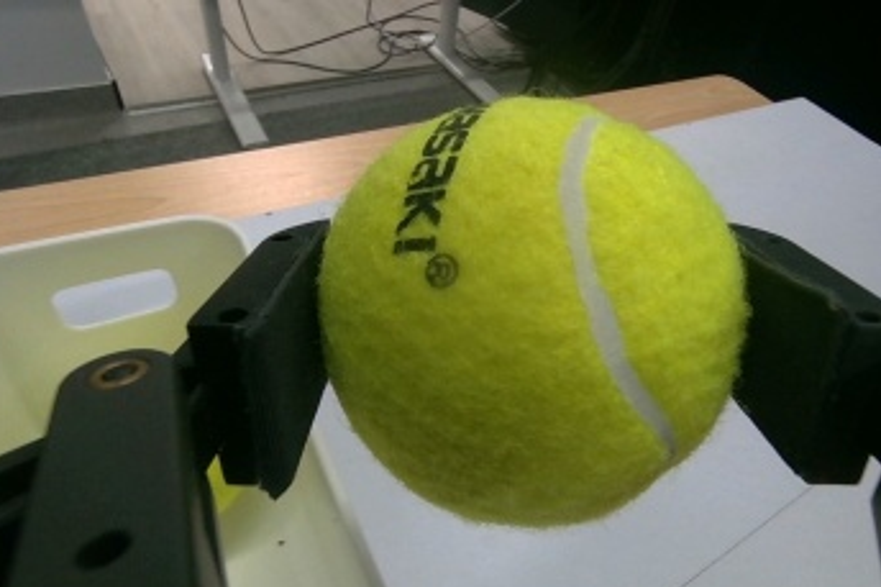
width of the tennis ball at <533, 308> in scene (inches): 2.5
